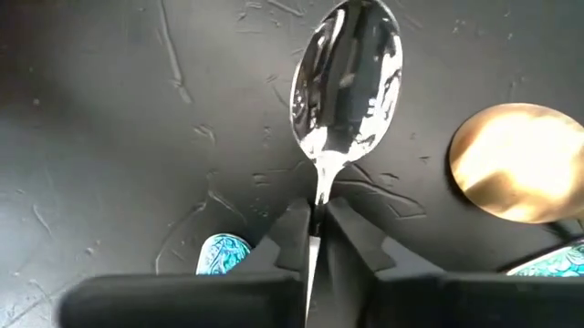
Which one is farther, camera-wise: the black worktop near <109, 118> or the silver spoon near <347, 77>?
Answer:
black worktop
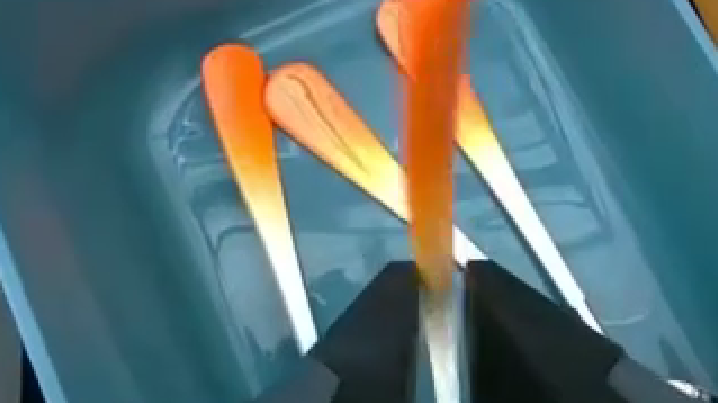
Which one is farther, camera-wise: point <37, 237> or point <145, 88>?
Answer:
point <145, 88>
